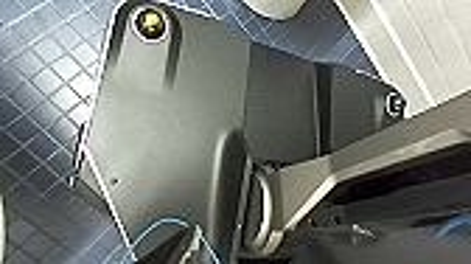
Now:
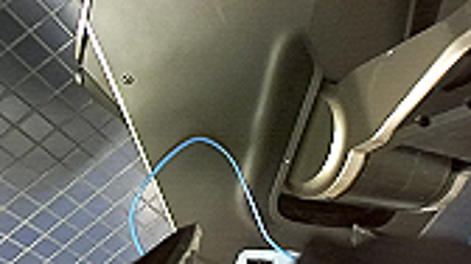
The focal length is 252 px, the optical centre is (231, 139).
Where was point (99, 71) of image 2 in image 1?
[91, 177]
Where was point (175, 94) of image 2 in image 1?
[149, 187]
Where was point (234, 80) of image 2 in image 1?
[192, 171]
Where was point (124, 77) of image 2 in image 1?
[111, 179]
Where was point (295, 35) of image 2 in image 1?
[233, 135]
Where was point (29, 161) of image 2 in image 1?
out of view
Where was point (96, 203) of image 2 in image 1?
out of view
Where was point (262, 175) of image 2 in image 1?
[221, 242]
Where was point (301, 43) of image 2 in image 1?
[237, 140]
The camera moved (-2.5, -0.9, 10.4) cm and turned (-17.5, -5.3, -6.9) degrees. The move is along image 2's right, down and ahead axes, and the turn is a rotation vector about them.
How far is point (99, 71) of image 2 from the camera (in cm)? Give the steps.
Same point in image 1: (91, 177)
Lens distortion: small
Corrected for the turn = (91, 177) rotated by (17.5, 5.3, 6.9) degrees = (120, 84)
Parallax in x = 120 − 99 = 21 px
Pixels from centre = 120 − 231 = -111 px
Depth = (focal length × move right − pixels from centre × move ahead) ÷ parallax = (252 × (-2.5) − (-111) × 10.4) ÷ 21 = (-630 − (-1154.4)) ÷ 21 = 524.4 ÷ 21 = 25.0 cm
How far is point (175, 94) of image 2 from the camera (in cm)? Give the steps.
Same point in image 1: (149, 187)
Lens distortion: small
Corrected for the turn = (149, 187) rotated by (17.5, 5.3, 6.9) degrees = (174, 101)
Parallax in y = 101 − 94 = 7 px, too small to triangulate
Depth by eye ≈ 25.5 cm
